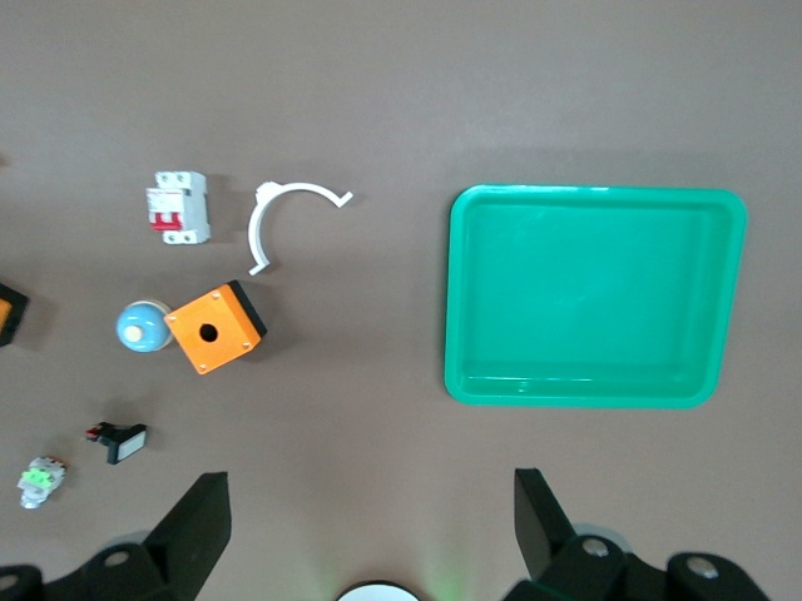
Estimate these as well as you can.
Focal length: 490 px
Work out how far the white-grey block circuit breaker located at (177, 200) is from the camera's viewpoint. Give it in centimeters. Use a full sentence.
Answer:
The white-grey block circuit breaker located at (177, 200) lies at roughly 50.5 cm from the camera.
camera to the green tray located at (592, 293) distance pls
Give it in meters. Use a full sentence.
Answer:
The range from the camera to the green tray located at (592, 293) is 0.583 m.
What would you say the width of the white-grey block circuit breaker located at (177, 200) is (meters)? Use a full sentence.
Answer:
The span of the white-grey block circuit breaker located at (177, 200) from edge to edge is 0.062 m.
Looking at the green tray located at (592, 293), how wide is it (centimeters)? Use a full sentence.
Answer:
Measured across, the green tray located at (592, 293) comes to 32.7 cm.
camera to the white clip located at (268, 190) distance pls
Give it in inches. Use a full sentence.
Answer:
In camera coordinates, the white clip located at (268, 190) has a depth of 21.6 in.
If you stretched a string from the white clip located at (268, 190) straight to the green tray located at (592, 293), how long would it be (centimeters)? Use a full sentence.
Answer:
distance from the white clip located at (268, 190) to the green tray located at (592, 293) is roughly 39.8 cm
